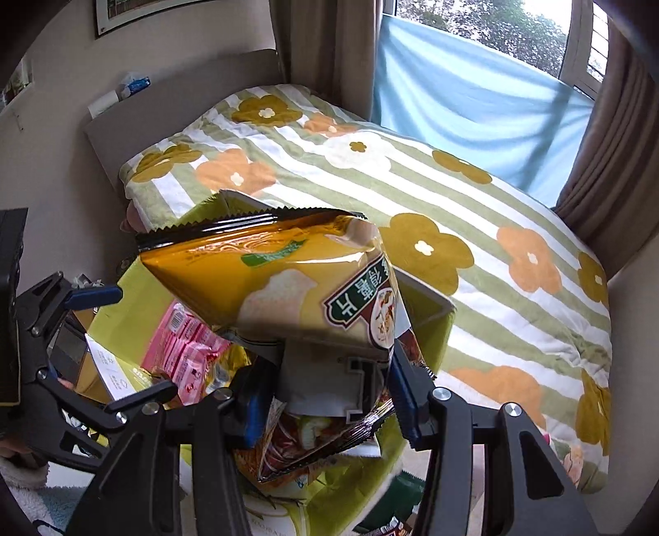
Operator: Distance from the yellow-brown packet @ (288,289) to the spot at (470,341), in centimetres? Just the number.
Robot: 52.9
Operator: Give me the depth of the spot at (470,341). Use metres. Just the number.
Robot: 0.477
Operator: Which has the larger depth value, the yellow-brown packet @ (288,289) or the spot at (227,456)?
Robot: yellow-brown packet @ (288,289)
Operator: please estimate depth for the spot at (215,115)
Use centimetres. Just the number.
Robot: 85.2
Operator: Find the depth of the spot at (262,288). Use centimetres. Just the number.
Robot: 7.3
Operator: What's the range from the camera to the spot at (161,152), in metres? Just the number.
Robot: 0.703
